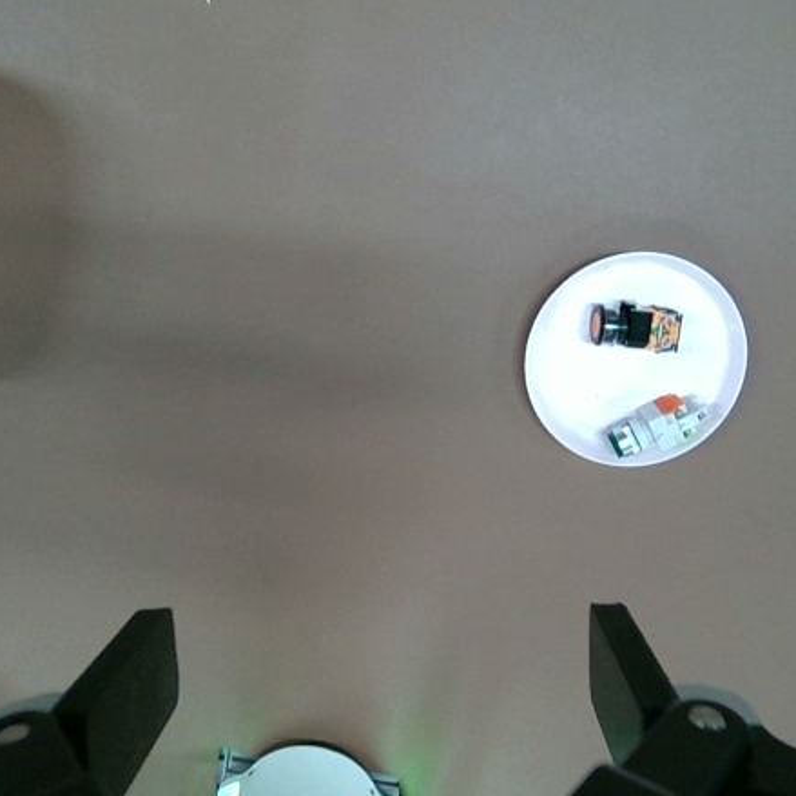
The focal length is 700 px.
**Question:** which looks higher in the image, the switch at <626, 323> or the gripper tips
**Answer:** The switch at <626, 323>

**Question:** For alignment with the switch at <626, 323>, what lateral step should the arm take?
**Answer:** 6.9 inches to the right

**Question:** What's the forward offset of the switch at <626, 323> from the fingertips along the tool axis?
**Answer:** About 16.2 inches

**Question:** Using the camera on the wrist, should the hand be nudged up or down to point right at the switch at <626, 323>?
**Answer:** Up

